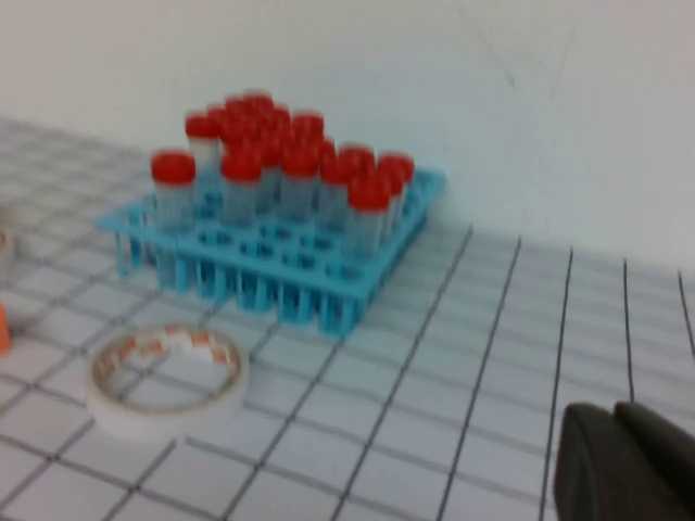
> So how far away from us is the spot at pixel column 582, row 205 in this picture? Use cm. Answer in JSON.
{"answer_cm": 57.1}
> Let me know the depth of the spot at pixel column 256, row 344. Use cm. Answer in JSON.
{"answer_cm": 41.1}
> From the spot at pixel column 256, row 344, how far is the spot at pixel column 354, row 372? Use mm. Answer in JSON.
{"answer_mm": 64}
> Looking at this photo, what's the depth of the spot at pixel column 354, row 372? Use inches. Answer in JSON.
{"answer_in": 15.8}
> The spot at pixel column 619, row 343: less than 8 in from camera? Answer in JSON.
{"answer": false}
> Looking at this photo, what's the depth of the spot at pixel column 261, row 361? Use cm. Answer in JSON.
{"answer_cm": 39.7}
